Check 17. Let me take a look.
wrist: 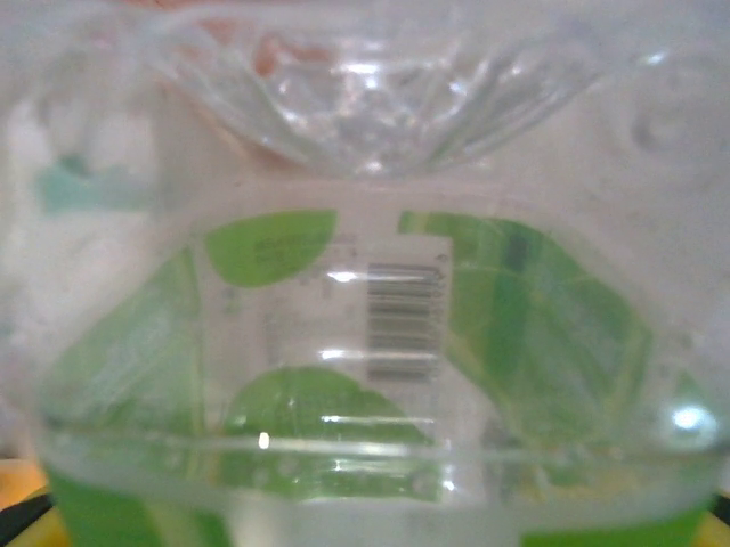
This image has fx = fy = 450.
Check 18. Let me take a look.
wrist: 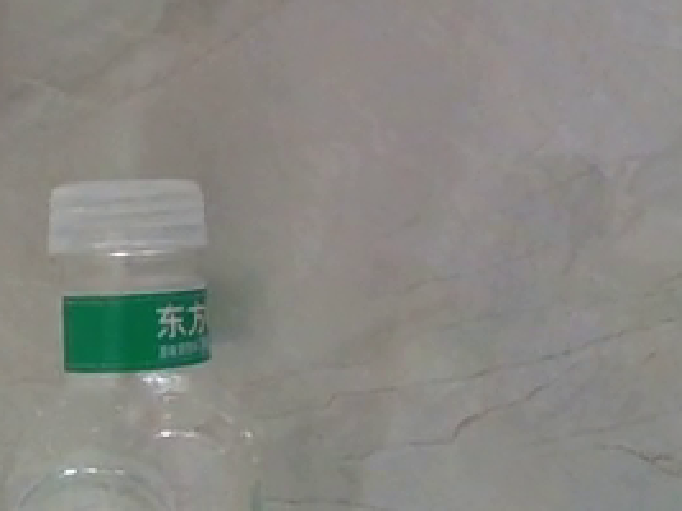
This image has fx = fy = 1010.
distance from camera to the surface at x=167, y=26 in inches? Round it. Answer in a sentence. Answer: In camera coordinates, the surface at x=167, y=26 has a depth of 11 in.
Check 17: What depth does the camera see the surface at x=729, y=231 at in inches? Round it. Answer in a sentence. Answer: The surface at x=729, y=231 sits 6 in from the camera.
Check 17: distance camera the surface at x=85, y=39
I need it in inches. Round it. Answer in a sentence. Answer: The estimated depth of the surface at x=85, y=39 from the camera is 9 in.
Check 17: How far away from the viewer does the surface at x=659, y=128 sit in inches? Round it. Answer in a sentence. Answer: The photo places the surface at x=659, y=128 at a depth of 6 in.
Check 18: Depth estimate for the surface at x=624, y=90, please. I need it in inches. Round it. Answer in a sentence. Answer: Measured from the camera, the surface at x=624, y=90 is 10 in away.
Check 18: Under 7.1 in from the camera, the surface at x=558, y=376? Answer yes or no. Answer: no
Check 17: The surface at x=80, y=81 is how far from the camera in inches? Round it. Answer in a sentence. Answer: The depth of the surface at x=80, y=81 is 9 in.
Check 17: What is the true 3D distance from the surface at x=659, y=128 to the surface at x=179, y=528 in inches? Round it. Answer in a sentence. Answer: Going straight from the surface at x=659, y=128 to the surface at x=179, y=528 covers 8 in.
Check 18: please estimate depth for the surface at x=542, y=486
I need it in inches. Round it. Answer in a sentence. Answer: The depth of the surface at x=542, y=486 is 11 in.
